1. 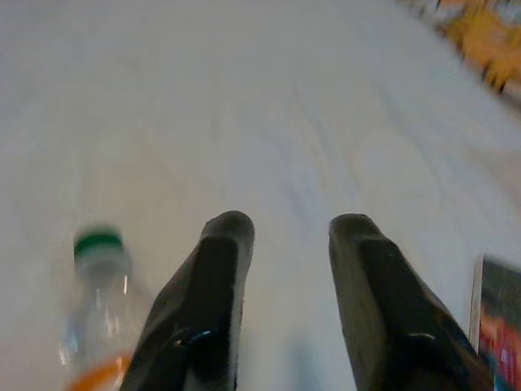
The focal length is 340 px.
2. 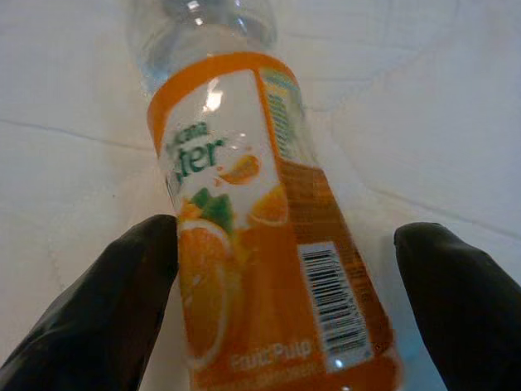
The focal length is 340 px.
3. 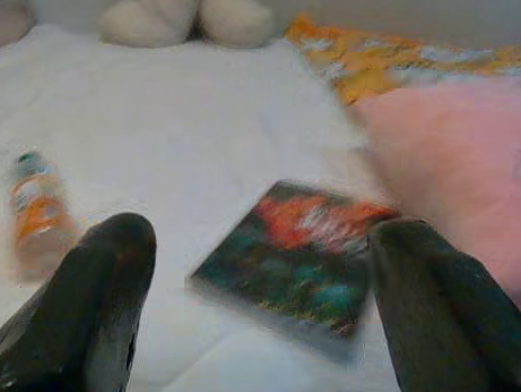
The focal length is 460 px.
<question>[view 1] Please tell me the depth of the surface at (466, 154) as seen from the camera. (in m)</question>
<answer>0.322 m</answer>
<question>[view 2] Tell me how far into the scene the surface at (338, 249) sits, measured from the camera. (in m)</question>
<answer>0.079 m</answer>
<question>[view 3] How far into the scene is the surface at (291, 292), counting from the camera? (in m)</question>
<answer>0.385 m</answer>
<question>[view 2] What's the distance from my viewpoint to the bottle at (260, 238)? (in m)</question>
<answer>0.075 m</answer>
